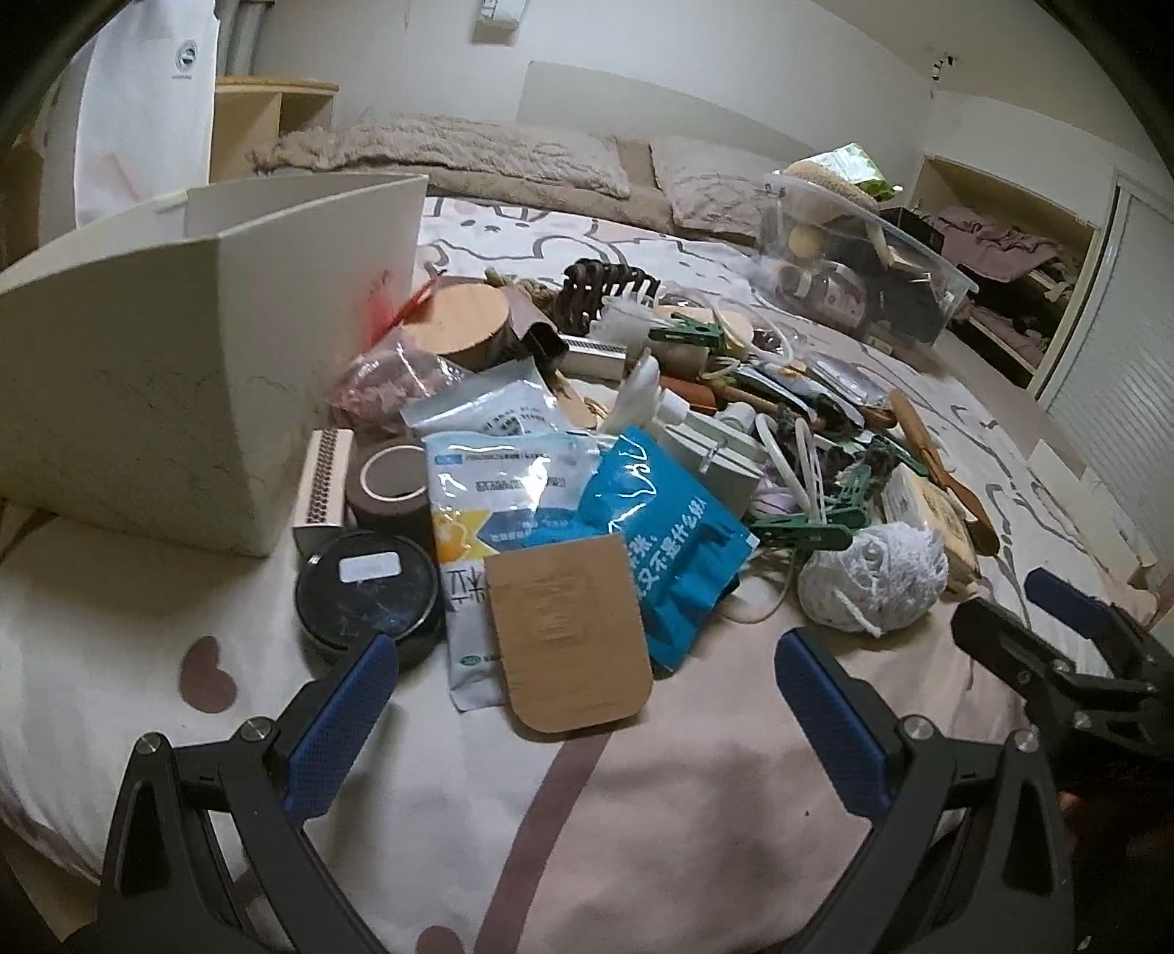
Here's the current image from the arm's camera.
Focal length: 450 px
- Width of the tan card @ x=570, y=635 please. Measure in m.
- Approximately 0.043 m
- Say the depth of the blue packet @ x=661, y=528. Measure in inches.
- Approximately 5.8 in
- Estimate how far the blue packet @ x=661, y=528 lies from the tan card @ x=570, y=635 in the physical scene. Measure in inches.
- Approximately 1.8 in
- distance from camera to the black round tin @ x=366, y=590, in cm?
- Approximately 12.6 cm
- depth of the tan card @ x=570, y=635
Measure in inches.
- Approximately 4.9 in
